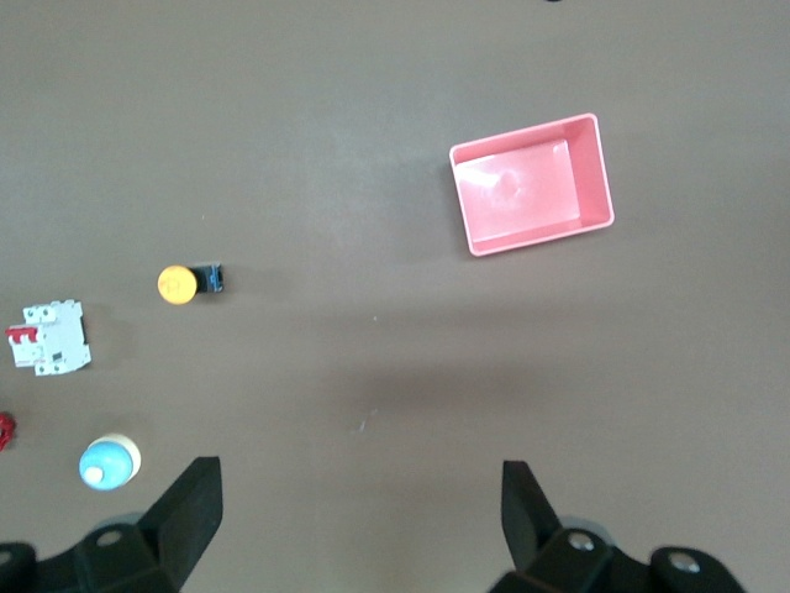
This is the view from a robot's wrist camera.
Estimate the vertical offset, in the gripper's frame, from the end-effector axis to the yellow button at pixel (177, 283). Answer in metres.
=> Move 0.038 metres up.
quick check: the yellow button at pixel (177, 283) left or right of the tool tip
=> My answer: left.
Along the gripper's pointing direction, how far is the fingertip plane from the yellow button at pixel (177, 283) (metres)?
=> 0.322 metres.
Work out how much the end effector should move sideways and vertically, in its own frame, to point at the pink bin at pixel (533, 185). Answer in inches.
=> Go 6.5 inches right and 5.5 inches up.
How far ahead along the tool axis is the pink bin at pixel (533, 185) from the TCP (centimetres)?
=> 38.0 centimetres in the pointing direction.
